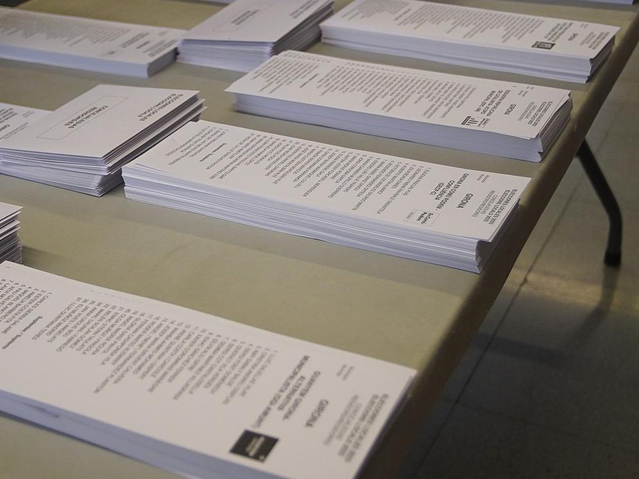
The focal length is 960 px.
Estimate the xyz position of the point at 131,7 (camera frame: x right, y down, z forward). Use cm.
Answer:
(-29, -36, 145)

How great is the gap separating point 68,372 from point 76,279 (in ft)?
0.55

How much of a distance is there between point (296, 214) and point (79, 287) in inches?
8.2

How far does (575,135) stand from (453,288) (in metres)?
0.35

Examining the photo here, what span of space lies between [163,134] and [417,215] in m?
0.32

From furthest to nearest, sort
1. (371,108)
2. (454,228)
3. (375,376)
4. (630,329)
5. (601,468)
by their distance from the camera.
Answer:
(630,329) > (601,468) > (371,108) > (454,228) > (375,376)

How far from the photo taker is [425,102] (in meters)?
1.04

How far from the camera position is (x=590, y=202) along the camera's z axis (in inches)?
91.5

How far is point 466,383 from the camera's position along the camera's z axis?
178cm

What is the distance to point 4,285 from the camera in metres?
0.74

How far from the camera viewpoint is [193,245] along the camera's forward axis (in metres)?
0.84

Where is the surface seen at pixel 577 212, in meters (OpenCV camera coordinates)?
(0.60, -0.06, 2.29)

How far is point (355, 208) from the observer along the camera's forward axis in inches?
32.9

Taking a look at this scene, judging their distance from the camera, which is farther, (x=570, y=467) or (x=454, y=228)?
(x=570, y=467)

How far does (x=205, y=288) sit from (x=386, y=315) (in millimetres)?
149

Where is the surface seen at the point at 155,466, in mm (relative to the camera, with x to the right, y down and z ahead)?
(-102, 141, 597)

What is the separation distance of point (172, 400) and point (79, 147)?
0.40 meters

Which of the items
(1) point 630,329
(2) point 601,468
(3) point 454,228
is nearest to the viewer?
(3) point 454,228

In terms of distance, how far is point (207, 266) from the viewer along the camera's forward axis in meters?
0.81

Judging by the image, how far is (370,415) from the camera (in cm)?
60

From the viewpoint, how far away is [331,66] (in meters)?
1.14

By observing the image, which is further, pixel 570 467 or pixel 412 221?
pixel 570 467
